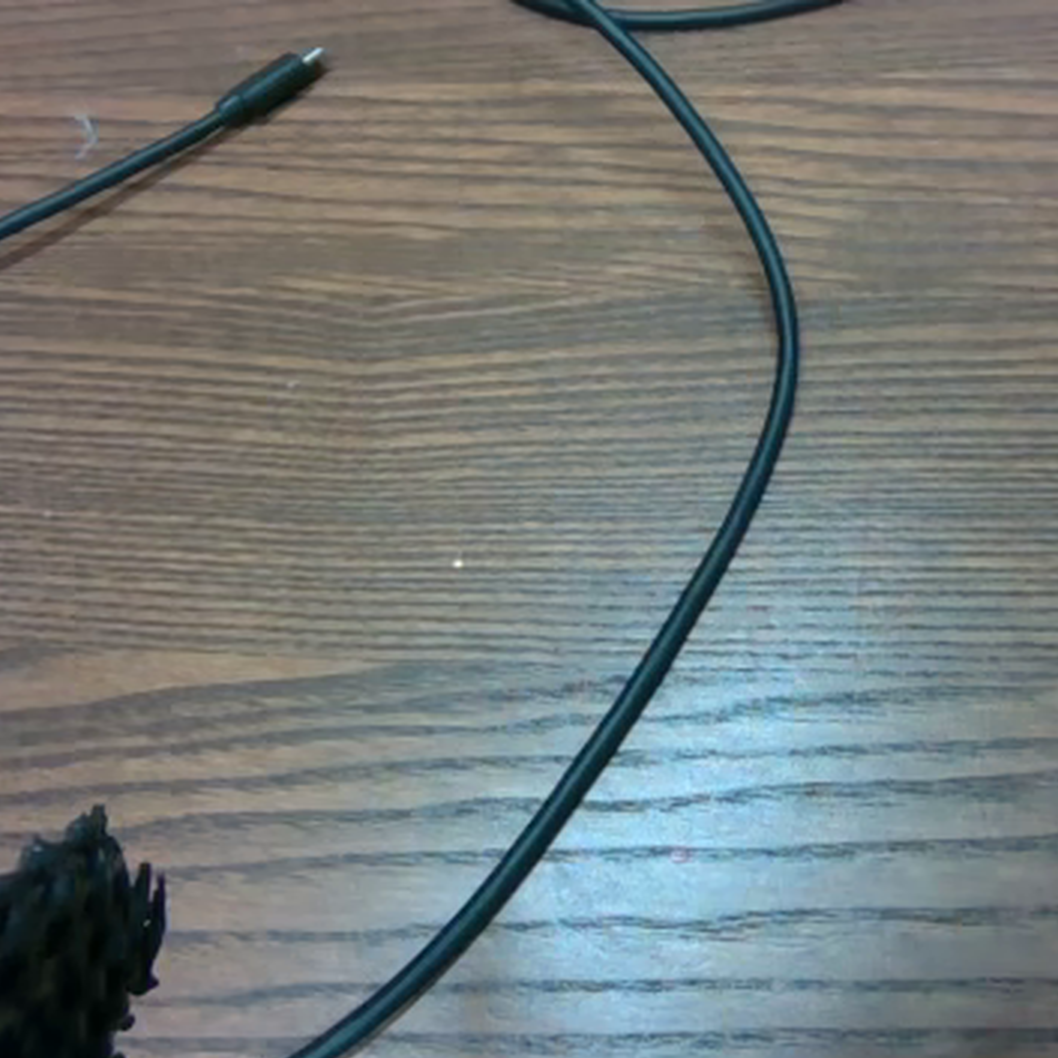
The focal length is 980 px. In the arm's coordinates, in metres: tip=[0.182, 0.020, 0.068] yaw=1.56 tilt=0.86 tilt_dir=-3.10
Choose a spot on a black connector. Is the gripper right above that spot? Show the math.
Black connector: at (268, 91)
Where the gripper would land: (669, 930)
Error right in the image ≈ -0.108 m
Error up in the image ≈ 0.208 m
Image right, in the arm's axes = (cos(yaw), sin(yaw)) = (cos(1.56), sin(1.56)) = (0.011, 1.000)
Image up, in the arm's axes = (-sin(yaw), cos(yaw)) = (-1.000, 0.011)
Move = error right × image right + error up × image up = -0.108 × (0.011, 1.000) + 0.208 × (-1.000, 0.011) = (-0.209, -0.106) m
New position = tip + move = (0.182, 0.020) + (-0.209, -0.106) = (-0.027, -0.086) m
Distance to move = √((-0.209)² + (-0.106)²) = 0.234 m
Lined up (within 0.02 m)? 0.234 ≥ 0.02, so no
